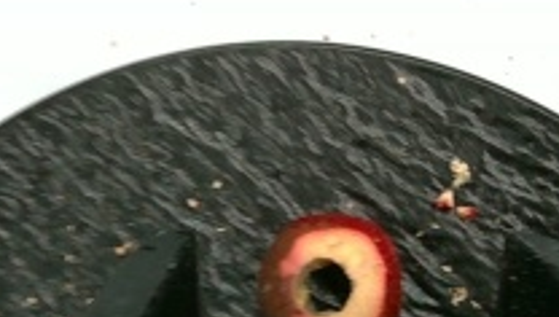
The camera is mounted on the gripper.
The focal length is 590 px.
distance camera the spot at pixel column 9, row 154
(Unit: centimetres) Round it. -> 13 cm
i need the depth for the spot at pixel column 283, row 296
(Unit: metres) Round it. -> 0.11 m
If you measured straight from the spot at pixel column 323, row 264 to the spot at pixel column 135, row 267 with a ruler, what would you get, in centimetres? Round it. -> 4 cm
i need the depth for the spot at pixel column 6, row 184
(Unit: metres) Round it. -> 0.13 m
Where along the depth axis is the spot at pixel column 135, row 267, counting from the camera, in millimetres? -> 83 mm
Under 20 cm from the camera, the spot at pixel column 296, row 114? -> yes
